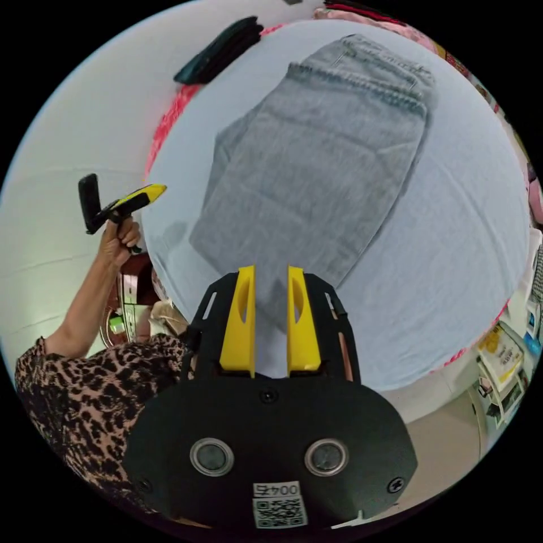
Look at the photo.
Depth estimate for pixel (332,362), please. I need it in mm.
Maybe 60 millimetres.
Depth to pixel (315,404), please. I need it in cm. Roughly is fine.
Pixel (315,404) sits about 4 centimetres away.
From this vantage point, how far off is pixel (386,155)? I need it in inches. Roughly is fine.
Around 6 inches.
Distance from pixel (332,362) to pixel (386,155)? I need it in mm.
Best guess: 264 millimetres.
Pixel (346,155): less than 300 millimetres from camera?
Yes
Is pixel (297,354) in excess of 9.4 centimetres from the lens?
No
